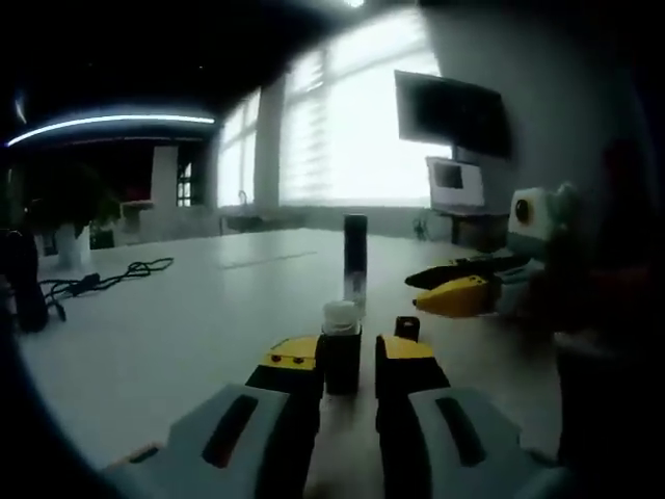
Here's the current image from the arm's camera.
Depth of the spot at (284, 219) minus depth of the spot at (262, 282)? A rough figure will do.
6 ft
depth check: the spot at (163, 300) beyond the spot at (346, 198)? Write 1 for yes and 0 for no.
0
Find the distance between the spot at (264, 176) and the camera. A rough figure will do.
8 ft
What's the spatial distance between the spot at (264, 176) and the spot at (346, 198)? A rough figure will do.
4 ft
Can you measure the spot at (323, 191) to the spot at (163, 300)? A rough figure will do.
5 ft
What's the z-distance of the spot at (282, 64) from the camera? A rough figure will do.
7 ft
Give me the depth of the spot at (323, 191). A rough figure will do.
6 ft
